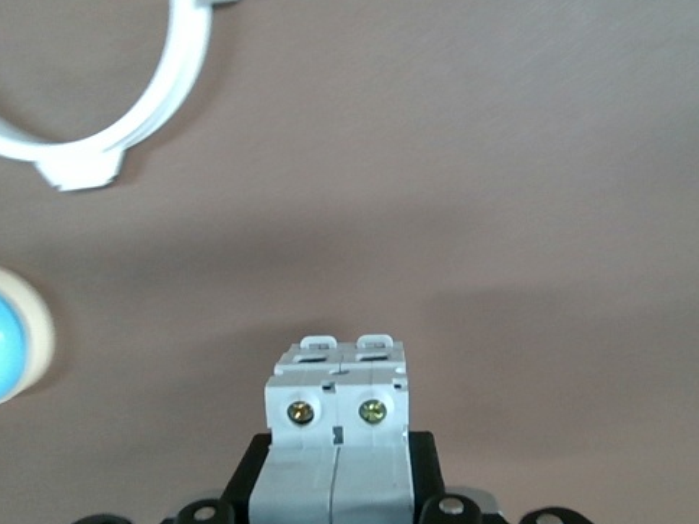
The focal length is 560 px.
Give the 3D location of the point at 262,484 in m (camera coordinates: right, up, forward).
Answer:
(-0.019, -0.050, 0.126)

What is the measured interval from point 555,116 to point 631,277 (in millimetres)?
76

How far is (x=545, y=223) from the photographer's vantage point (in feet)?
0.752

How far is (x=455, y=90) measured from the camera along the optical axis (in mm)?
223

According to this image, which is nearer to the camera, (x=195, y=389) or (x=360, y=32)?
(x=360, y=32)

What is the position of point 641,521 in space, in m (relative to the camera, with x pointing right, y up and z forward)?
(0.136, -0.121, 0.251)

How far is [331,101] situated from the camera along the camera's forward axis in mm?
228

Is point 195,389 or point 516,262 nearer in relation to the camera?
point 516,262

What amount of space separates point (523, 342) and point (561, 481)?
0.070m

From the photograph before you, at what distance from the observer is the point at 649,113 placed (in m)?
0.217

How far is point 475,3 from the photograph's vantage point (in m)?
0.216

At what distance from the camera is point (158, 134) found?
0.238m

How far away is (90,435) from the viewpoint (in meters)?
0.268

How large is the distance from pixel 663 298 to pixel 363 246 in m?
0.130

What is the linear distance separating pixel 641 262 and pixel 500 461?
0.108 m

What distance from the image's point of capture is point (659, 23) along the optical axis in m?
0.210

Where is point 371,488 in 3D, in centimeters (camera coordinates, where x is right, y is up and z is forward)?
(0.5, -4.9, 12.2)

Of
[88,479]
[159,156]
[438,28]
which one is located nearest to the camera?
[438,28]

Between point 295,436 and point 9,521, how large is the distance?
225 mm

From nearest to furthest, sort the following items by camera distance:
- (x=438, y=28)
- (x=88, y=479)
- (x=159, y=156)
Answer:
(x=438, y=28) < (x=159, y=156) < (x=88, y=479)

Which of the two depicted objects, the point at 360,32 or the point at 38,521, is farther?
the point at 38,521

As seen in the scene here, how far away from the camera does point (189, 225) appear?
244 millimetres

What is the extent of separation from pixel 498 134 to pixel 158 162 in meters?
0.143
